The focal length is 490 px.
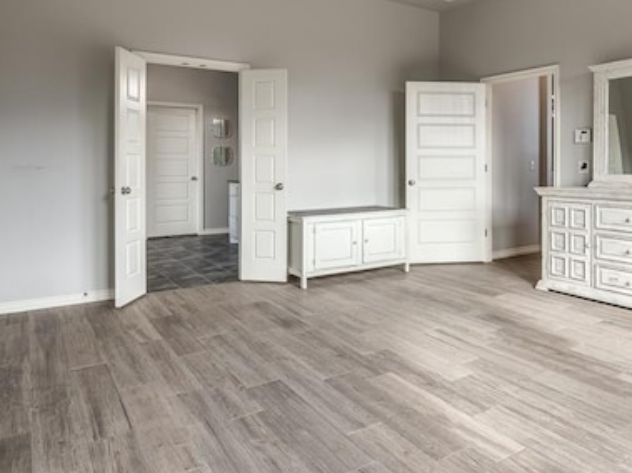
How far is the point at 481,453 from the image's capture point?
207 cm

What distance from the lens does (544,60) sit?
15.3 feet

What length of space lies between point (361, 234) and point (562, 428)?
321cm

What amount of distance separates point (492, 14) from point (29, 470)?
18.2ft

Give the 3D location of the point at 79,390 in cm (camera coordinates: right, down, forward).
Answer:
(-121, 78, 292)

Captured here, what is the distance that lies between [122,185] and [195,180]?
164 inches

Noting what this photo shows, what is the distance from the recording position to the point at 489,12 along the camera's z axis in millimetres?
5280

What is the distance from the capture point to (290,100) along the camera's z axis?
17.6 feet

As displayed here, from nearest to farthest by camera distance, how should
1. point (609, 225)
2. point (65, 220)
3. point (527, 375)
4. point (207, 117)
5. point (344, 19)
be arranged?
point (527, 375) < point (609, 225) < point (65, 220) < point (344, 19) < point (207, 117)

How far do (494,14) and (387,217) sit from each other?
268 cm

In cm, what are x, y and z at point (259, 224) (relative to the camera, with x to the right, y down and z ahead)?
(-53, -15, 509)

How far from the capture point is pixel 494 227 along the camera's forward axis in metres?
6.01

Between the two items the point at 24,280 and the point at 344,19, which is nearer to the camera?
the point at 24,280

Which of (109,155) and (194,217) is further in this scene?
(194,217)

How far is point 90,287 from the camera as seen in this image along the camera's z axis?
4.68 meters

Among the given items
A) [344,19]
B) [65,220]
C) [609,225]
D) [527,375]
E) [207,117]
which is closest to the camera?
[527,375]

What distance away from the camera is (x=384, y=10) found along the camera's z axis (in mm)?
5705

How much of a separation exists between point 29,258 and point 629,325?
471 centimetres

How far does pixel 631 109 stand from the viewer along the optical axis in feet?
12.7

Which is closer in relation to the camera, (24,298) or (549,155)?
(24,298)

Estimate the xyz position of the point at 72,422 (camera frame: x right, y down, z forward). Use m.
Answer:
(-1.09, 0.83, 2.59)

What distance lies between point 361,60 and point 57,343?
4.07 meters

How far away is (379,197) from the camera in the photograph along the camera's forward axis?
19.7ft
